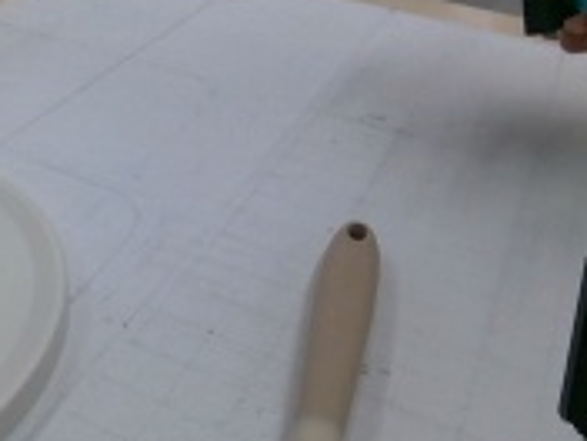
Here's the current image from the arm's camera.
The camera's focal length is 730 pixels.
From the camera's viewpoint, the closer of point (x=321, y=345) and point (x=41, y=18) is point (x=321, y=345).
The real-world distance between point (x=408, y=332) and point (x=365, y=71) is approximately 0.243 m.
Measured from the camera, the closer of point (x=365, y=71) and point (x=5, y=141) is point (x=5, y=141).
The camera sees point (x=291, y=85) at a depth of 0.464 m.
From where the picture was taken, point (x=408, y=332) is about 0.293 m away.
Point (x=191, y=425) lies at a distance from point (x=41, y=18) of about 0.370 m.
